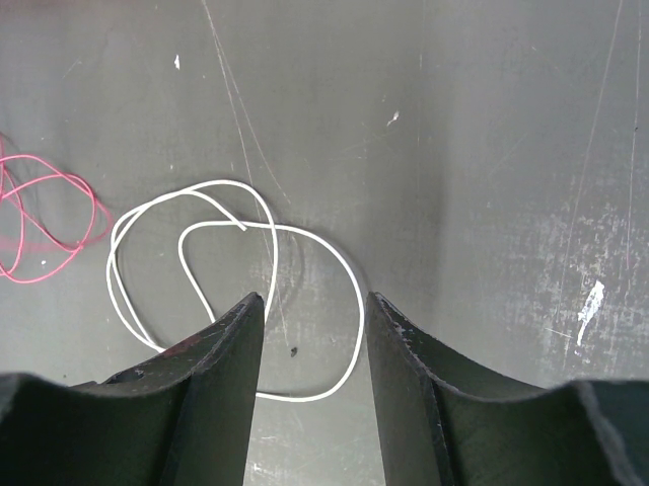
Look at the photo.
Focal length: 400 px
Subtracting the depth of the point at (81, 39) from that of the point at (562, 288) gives -6 cm.
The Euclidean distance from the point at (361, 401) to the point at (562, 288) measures 10 cm.
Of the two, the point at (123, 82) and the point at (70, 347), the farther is the point at (70, 347).
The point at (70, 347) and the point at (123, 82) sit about 17 cm from each other.
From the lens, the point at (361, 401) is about 20 cm away.
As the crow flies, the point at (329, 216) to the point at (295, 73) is 7 cm.
